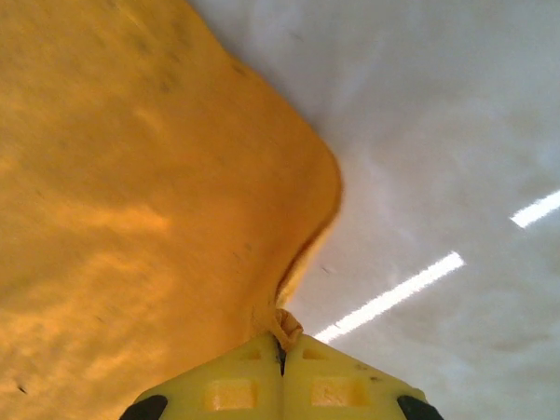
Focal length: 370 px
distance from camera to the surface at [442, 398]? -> 159 mm.
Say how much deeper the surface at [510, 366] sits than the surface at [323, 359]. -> 71 mm.
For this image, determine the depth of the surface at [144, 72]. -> 140 mm.
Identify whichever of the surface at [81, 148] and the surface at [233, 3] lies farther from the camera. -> The surface at [81, 148].
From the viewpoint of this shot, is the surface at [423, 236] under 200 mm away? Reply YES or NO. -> YES.
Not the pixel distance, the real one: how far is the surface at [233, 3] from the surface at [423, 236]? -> 108 mm.
